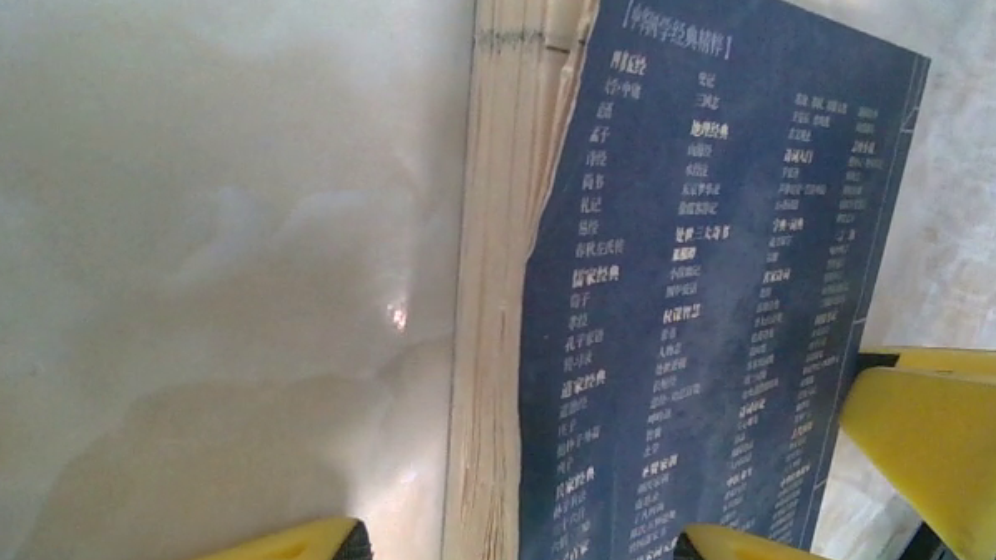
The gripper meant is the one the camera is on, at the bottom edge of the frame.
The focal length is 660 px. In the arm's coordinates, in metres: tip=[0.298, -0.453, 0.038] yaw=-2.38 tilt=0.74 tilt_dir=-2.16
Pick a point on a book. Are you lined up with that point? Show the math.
Book: at (687, 142)
Spot straight below the gripper: (488, 528)
Offset right in the image ≈ 0.038 m
Offset up in the image ≈ 0.055 m
Image right, in the arm's axes = (cos(yaw), sin(yaw)) = (cos(-2.38), sin(-2.38)) = (-0.724, -0.690)
Image up, in the arm's axes = (-sin(yaw), cos(yaw)) = (0.690, -0.724)
Move = offset right × image right + offset up × image up = 0.038 × (-0.724, -0.690) + 0.055 × (0.690, -0.724) = (0.010, -0.066) m
Goal = tip + move = (0.298, -0.453) + (0.010, -0.066) = (0.308, -0.519) m
Length of the move = √(0.010² + (-0.066)²) = 0.067 m
Lined up (within 0.02 m)? 0.067 ≥ 0.02, so no
